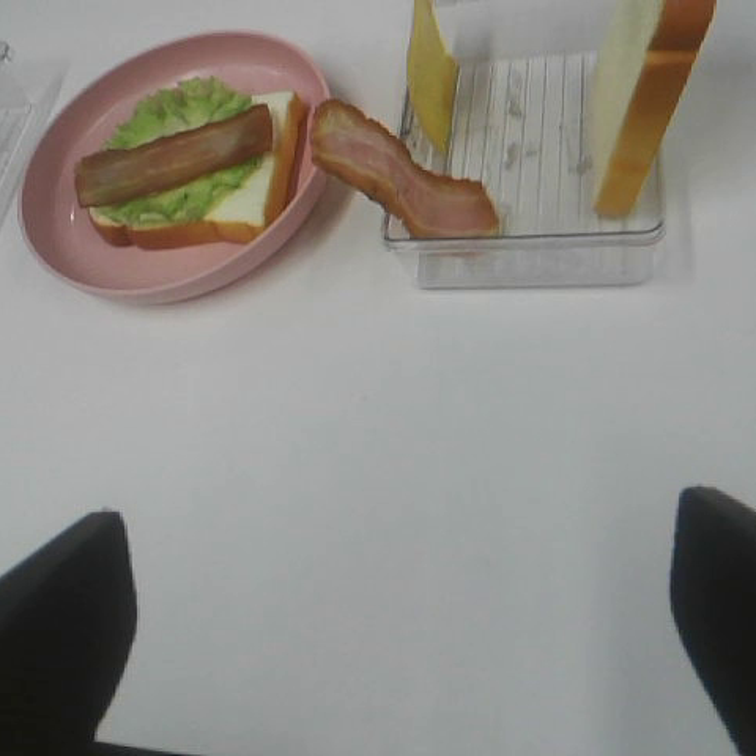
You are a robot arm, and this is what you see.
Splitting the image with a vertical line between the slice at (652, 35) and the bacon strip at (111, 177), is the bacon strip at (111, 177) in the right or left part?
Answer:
left
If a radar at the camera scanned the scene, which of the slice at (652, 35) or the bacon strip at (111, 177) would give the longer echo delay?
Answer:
the bacon strip
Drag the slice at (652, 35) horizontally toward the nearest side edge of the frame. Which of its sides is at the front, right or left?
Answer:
right
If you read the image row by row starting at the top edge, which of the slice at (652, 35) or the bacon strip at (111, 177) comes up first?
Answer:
the slice
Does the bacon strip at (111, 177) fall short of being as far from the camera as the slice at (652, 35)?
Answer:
no
